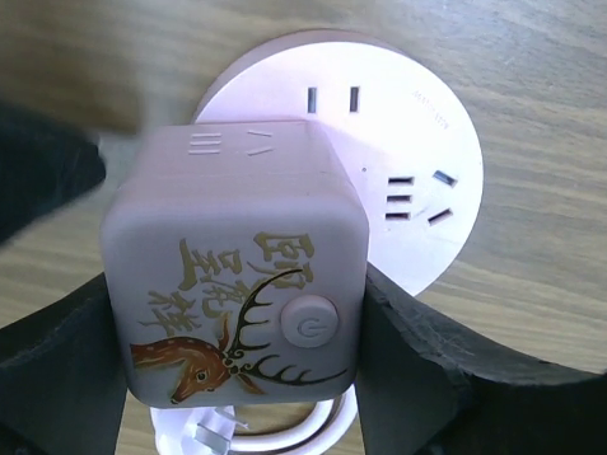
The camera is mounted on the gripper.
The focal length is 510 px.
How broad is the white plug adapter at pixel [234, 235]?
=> Approx. 2.2 inches.
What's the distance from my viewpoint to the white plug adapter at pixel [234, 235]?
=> Approx. 4.0 inches.
